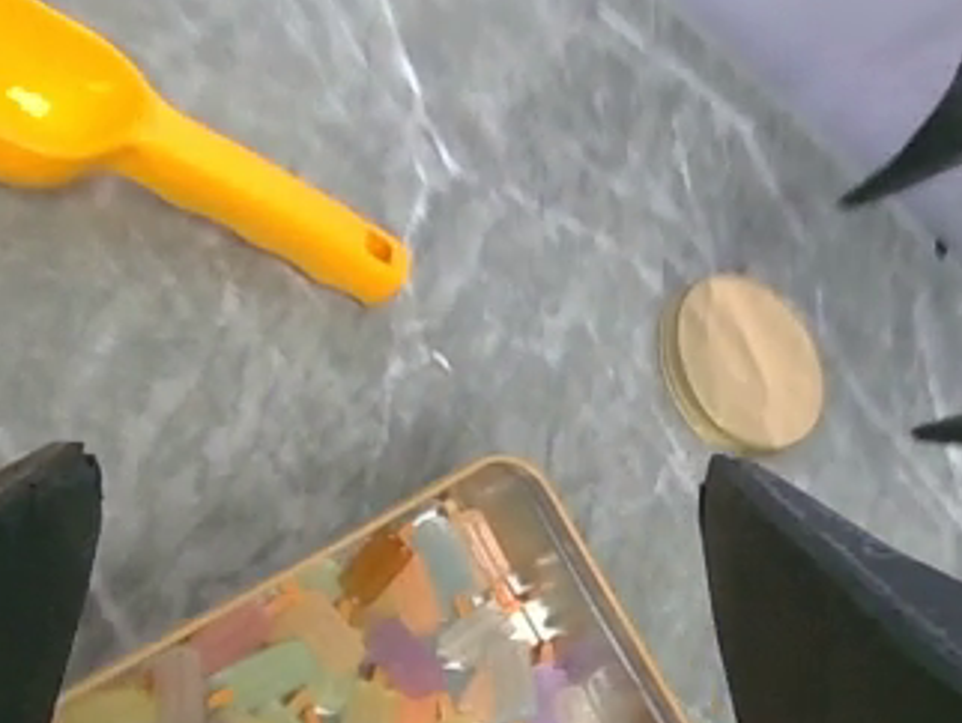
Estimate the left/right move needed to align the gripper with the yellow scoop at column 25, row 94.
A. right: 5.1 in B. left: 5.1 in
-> B
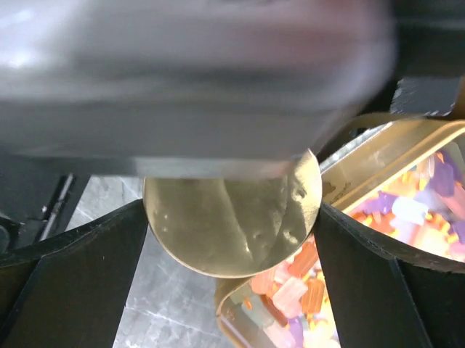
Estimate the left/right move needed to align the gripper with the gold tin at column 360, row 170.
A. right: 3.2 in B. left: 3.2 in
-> A
